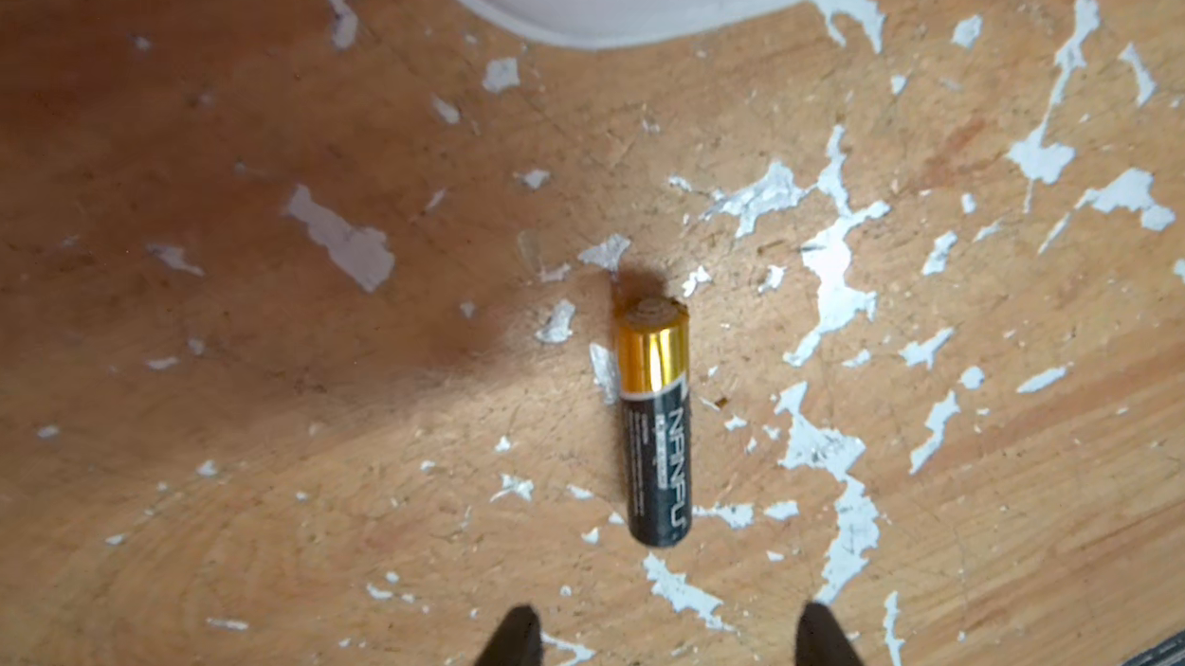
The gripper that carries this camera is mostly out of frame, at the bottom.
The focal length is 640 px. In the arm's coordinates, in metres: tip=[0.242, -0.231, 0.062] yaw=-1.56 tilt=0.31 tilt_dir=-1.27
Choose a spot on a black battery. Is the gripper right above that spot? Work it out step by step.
Black battery: pixel (657, 438)
Where the gripper would land: (604, 453)
Offset right in the picture ≈ 0.007 m
Offset up in the picture ≈ 0.012 m
Picture right, in the arm's axes = (cos(yaw), sin(yaw)) = (cos(-1.56), sin(-1.56)) = (0.011, -1.000)
Picture up, in the arm's axes = (-sin(yaw), cos(yaw)) = (1.000, 0.011)
Move = offset right × picture right + offset up × picture up = 0.007 × (0.011, -1.000) + 0.012 × (1.000, 0.011) = (0.012, -0.007) m
New position = tip + move = (0.242, -0.231) + (0.012, -0.007) = (0.254, -0.238) m
Distance to move = √(0.012² + (-0.007)²) = 0.014 m
Lined up (within 0.02 m)? 0.014 < 0.02, so yes
